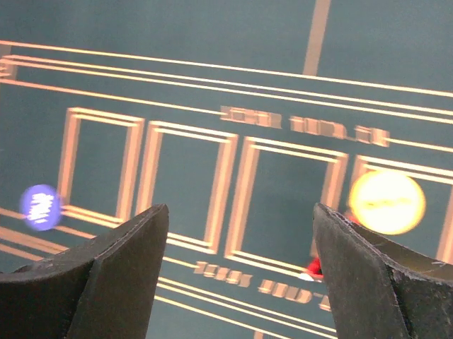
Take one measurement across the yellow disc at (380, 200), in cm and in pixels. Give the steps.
Actual span ≈ 5.4 cm
Opposite edges: (351, 193), (424, 211)
Span in pixels = √((424 - 351)² + (211 - 193)²) = 75 px
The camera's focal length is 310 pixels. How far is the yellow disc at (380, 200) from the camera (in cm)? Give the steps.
Distance from the camera = focal length × actual span / span in pixels = 310 × 5.4 / 75 = 22.3 cm
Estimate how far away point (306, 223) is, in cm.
25.2
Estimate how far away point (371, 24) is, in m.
0.234
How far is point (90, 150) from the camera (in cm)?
29.9
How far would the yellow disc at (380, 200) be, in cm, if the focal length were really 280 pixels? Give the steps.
Distance from the camera = focal length × actual span / span in pixels = 280 × 5.4 / 75 = 20.2 cm
